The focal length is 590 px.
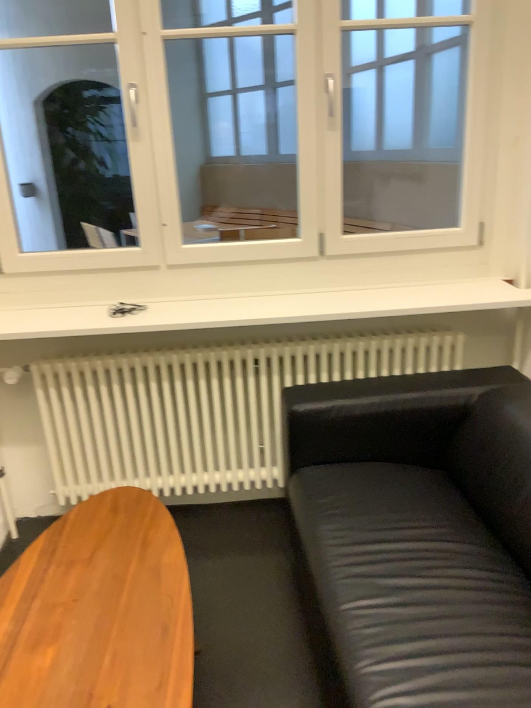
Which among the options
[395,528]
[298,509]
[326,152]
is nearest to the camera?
[395,528]

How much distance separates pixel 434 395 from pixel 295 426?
0.48 metres

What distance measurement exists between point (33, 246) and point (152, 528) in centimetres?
122

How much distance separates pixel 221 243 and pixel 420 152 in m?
1.73

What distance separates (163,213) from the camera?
2.20 m

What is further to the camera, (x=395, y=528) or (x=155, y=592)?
(x=395, y=528)

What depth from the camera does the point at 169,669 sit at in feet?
4.14

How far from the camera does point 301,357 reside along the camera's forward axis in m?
2.21

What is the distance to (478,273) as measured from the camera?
7.67ft

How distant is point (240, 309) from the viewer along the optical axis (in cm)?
211

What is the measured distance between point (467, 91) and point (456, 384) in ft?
3.83

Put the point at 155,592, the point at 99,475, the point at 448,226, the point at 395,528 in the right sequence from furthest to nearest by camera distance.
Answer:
the point at 448,226, the point at 99,475, the point at 395,528, the point at 155,592

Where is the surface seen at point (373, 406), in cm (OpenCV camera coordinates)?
(36, 20, 194)

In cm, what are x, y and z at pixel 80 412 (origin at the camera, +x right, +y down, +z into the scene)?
(-70, 25, 224)

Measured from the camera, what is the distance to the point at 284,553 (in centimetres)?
222

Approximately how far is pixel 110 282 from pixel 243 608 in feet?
4.22

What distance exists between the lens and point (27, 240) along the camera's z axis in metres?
2.29

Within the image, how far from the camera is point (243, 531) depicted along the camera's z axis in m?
2.36

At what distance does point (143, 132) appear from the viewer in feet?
6.93

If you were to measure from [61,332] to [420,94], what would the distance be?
8.33 ft

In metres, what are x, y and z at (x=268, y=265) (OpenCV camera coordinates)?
(0.02, -0.31, 2.30)

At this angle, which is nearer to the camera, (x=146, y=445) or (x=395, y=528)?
(x=395, y=528)

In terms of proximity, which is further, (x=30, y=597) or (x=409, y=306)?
(x=409, y=306)
